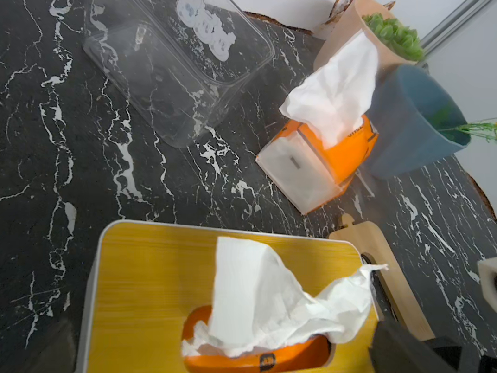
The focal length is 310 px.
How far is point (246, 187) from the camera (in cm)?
36.7
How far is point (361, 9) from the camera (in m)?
0.504
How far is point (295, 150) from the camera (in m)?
0.351
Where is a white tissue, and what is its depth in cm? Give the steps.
Position in the image: (328, 103)
Edge pixels: (319, 68), (361, 116)
Apparent span = √((361 - 319)² + (116 - 68)²) = 64 px
Actual span ≈ 7.1 cm
Distance = focal length × actual span / apparent span = 310 × 7.1 / 64 = 34.4 cm
